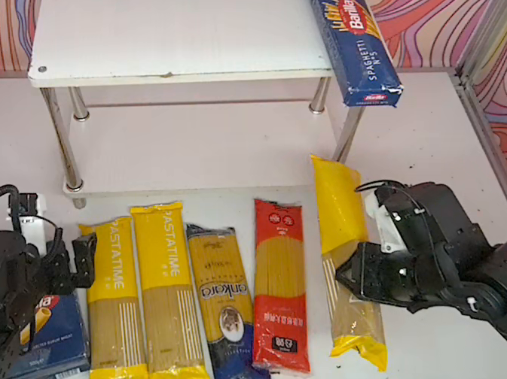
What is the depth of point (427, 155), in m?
1.11
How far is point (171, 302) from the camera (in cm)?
87.8
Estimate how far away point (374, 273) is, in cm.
65.1
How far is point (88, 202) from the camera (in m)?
1.02
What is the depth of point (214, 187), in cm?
96.9
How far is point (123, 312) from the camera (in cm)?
86.4
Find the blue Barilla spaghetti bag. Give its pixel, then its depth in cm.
(371, 82), 69.2 cm
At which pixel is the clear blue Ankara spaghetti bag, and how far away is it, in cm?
(239, 361), 81.8 cm
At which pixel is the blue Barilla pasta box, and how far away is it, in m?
(56, 342), 0.792 m
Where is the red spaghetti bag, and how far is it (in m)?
(281, 319), 0.854 m
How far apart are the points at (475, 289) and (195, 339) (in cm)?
45.8
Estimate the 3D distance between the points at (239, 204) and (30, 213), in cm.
42.5
